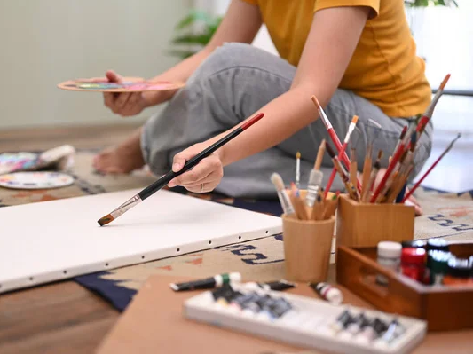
Operator: distance from camera to the wooden brush holder cup at [373, 223], in m? Tell me briefly.
Robot: 1.28 m.
Operator: distance from camera to the paintbrush at [174, 175], in m? Tell me briefly.
Robot: 1.42 m.
Operator: distance from camera to the paint palette at [121, 86], in m? Tell me briefly.
Robot: 1.73 m.
Operator: distance from camera to the point at [103, 243], in m? Tell me briefly.
Robot: 1.40 m.
Operator: distance from camera to the point at [54, 302], in m? Tell me briefly.
Robot: 1.26 m.
Operator: distance from camera to the point at [396, 222], in m? Tell me briefly.
Robot: 1.29 m.
Operator: Please report the distance between the lens and the point at [224, 246]. Give it in m. Tell me briefly.
Robot: Maybe 1.46 m.
Operator: Straight-line distance, the paintbrush at [174, 175] to the point at [396, 222], in m? Tell me briefly.
Robot: About 0.33 m apart.
